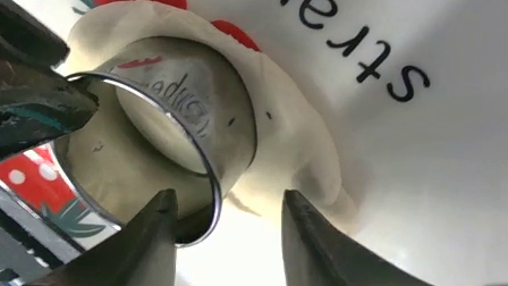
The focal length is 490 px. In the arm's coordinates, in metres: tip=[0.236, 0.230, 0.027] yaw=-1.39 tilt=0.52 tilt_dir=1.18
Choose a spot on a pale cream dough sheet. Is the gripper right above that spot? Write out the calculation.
Pale cream dough sheet: pixel (295, 163)
Spot straight below the gripper: (230, 198)
Gap right in the image ≈ 0.016 m
Gap up in the image ≈ 0.012 m
Image right, in the arm's axes = (cos(yaw), sin(yaw)) = (cos(-1.39), sin(-1.39)) = (0.180, -0.984)
Image up, in the arm's axes = (-sin(yaw), cos(yaw)) = (0.984, 0.180)
Move = gap right × image right + gap up × image up = 0.016 × (0.180, -0.984) + 0.012 × (0.984, 0.180) = (0.015, -0.014) m
Target = tip + move = (0.236, 0.230) + (0.015, -0.014) = (0.251, 0.216) m
Distance to move = √(0.015² + (-0.014)²) = 0.021 m
Lined up (within 0.02 m)? 0.021 ≥ 0.02, so no
